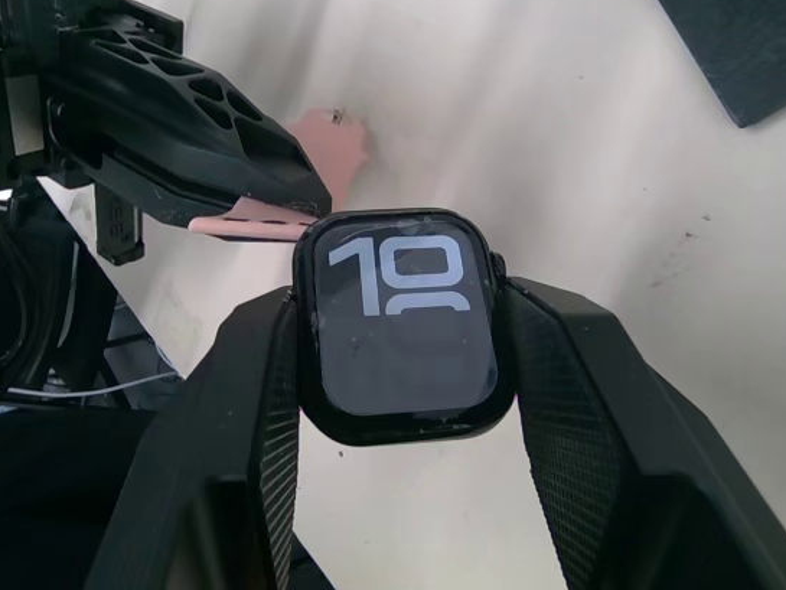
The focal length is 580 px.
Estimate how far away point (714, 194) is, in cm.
13.1
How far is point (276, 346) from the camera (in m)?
0.076
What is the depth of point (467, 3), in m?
0.188
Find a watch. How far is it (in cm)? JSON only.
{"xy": [404, 323], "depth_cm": 9.3}
